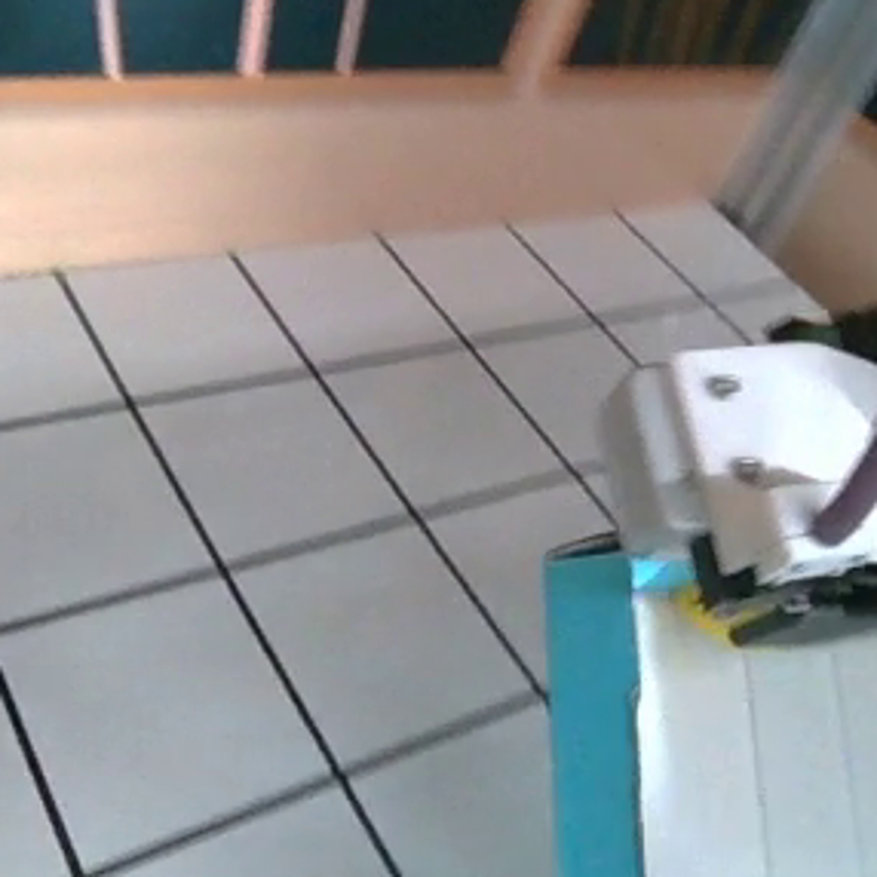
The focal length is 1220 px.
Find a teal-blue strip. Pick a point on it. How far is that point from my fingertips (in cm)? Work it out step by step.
Where the fingertips would meet: at (411, 758), depth ≈ 9.4 cm
Teal-blue strip: at (593, 633), depth ≈ 30.1 cm
Forward = object depth - fingertip depth = 30.1 - 9.4 = 20.7 cm
Right of the fingertips ≈ 4.8 cm
Down from the fingertips ≈ 4.4 cm
Total distance = √(forward² + right² + down²) = √(20.7² + 4.8² + 4.4²) = 21.7 cm
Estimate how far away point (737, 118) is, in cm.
84.9
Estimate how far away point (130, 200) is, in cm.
61.3
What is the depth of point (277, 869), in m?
0.41
